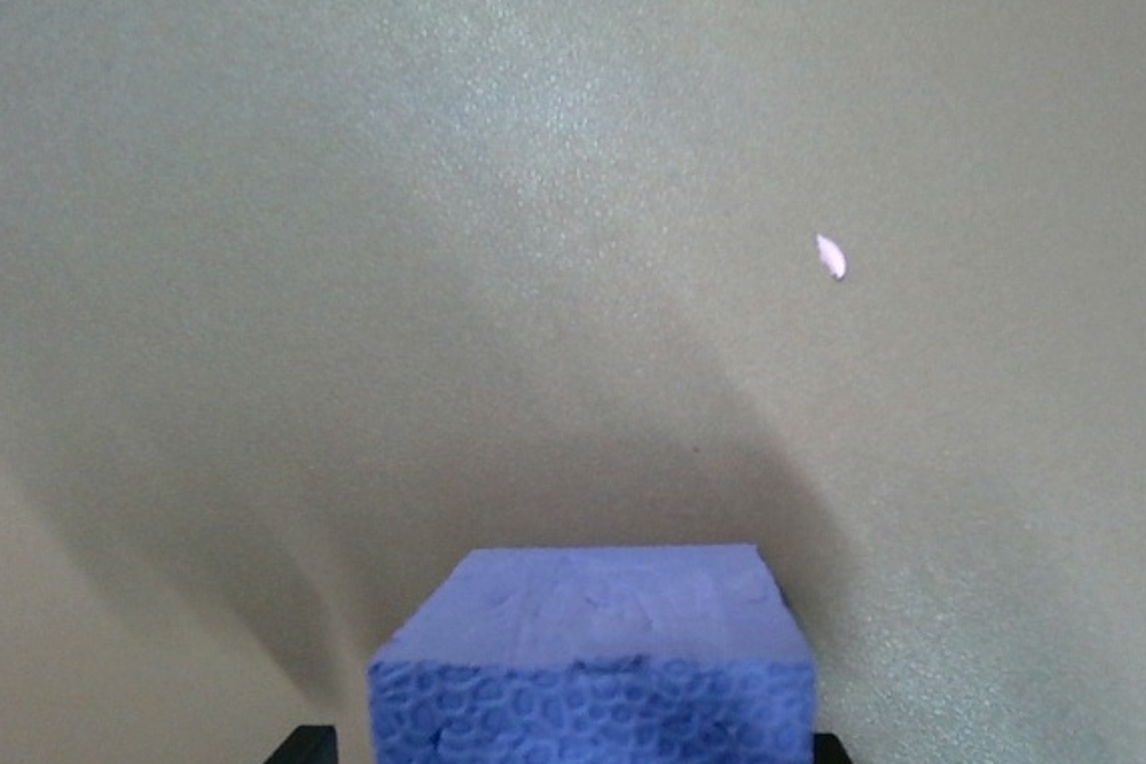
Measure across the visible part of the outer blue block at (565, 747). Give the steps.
Physical span ≈ 5.8 cm
Edge pixels: (374, 747), (811, 747)
Span in the image = 811 - 374 = 437 px
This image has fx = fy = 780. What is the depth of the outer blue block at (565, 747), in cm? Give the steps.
Depth = focal length × physical span / span in the image = 780 × 5.8 / 437 = 10.4 cm
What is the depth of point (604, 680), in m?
0.101
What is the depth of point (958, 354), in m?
0.150
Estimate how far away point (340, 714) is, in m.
0.172
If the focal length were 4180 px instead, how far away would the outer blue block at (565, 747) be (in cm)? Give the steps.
Depth = focal length × physical span / span in the image = 4180 × 5.8 / 437 = 55.5 cm
